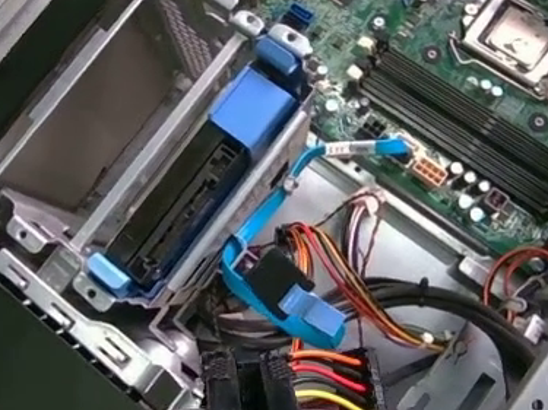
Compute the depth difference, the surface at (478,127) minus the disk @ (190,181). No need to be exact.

The surface at (478,127) is 5 in farther back.

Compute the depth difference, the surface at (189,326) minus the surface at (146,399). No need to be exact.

The surface at (189,326) is 5 in farther back.

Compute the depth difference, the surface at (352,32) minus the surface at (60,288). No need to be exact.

The surface at (352,32) is 6 in farther back.

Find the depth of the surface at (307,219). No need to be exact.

Looks like 14 in.

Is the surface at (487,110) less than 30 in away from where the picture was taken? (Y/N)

Y

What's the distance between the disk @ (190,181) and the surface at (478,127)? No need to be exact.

Straight line: 8 in.

